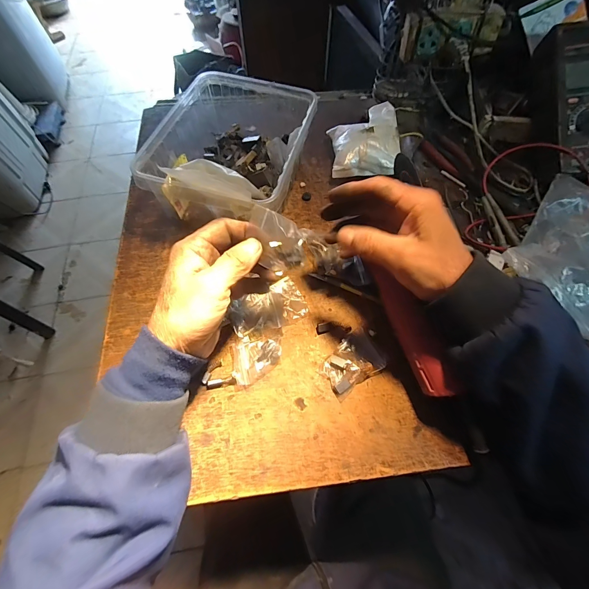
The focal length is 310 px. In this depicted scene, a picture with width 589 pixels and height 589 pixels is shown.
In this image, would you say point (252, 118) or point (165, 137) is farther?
point (252, 118)

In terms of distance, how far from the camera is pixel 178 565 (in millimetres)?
948

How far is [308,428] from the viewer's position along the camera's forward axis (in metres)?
0.310

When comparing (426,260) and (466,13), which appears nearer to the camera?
(426,260)

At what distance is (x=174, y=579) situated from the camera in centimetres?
92.2

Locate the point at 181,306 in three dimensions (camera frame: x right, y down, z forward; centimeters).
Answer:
(-8.5, 0.9, 23.2)

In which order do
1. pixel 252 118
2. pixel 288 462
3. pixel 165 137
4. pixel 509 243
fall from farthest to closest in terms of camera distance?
pixel 252 118 > pixel 509 243 > pixel 165 137 > pixel 288 462

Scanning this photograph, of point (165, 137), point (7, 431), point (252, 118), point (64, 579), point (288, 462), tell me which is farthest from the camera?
point (7, 431)

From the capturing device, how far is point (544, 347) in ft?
0.746

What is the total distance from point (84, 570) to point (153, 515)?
0.049m

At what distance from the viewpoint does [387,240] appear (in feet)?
0.818

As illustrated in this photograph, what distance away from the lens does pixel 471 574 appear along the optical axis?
35.27 inches

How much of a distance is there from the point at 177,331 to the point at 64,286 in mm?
1348

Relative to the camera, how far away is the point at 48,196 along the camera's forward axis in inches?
58.87

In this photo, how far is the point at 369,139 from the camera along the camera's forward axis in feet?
1.435

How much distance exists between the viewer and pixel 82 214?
1.511 metres

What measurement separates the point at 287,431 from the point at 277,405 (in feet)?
0.088

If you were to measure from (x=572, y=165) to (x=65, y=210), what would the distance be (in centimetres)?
184.4

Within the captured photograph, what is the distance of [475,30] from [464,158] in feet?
0.563

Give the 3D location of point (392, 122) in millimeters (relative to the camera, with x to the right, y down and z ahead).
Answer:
(145, -254, 452)

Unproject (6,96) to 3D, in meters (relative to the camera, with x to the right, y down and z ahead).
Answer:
(-1.307, -0.897, 1.391)

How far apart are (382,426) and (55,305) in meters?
1.389

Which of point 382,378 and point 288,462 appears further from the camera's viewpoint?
point 382,378
